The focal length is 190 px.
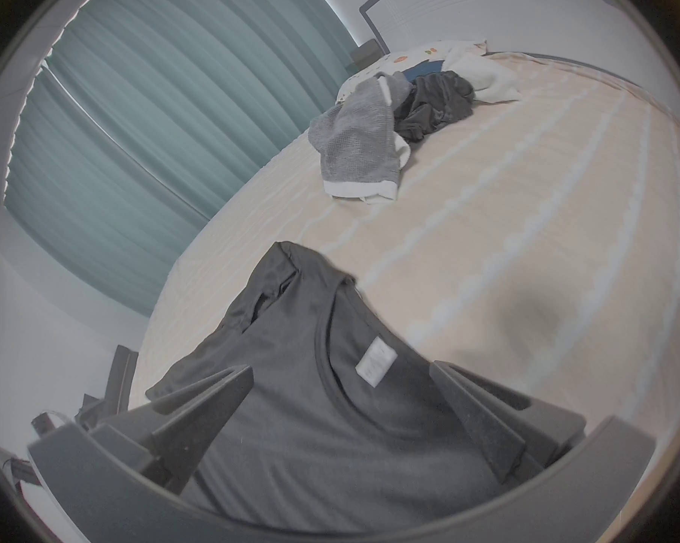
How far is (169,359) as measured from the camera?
0.394 meters

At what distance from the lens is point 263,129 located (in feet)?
3.662

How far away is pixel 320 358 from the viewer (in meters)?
0.169

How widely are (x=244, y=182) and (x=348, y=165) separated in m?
1.391

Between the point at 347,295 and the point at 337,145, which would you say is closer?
the point at 347,295

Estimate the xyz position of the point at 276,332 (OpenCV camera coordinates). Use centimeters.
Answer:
(-7.3, 7.0, 21.2)

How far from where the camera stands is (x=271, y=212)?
0.450 m

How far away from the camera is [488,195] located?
16.4 cm

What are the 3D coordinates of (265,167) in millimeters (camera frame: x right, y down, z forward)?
(-400, -563, 933)

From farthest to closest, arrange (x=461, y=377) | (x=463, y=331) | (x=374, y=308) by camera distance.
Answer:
(x=374, y=308), (x=463, y=331), (x=461, y=377)

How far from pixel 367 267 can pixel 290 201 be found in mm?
299

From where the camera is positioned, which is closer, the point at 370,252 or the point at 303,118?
the point at 370,252

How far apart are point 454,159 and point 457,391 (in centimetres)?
26.8

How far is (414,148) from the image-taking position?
275 millimetres

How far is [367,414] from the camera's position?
0.124m

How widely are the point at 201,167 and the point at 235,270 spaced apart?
1.296 meters

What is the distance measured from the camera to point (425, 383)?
0.386ft

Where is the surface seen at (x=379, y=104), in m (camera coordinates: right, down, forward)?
(0.052, -0.218, 0.203)

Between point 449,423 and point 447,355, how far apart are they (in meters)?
0.046

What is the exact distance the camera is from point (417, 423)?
0.340 ft

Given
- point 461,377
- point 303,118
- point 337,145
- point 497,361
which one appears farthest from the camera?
point 303,118

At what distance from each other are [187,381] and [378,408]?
1.195 ft

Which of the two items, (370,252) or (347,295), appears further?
(370,252)
